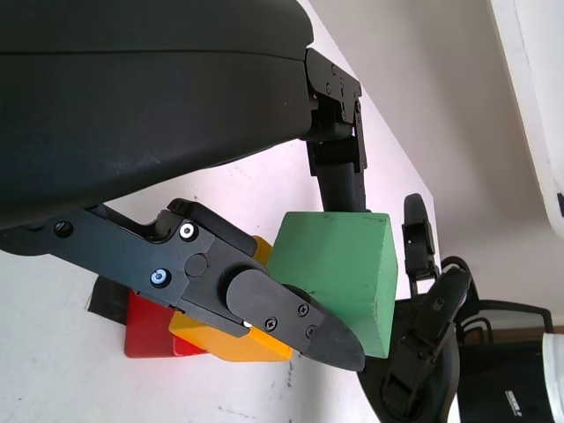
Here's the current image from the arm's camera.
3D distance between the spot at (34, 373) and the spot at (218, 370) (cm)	11.4
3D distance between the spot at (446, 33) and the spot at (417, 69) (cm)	6.9
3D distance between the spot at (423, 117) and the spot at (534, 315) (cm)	56.9
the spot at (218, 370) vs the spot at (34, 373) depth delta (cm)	7.9
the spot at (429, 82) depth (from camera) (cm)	58.3
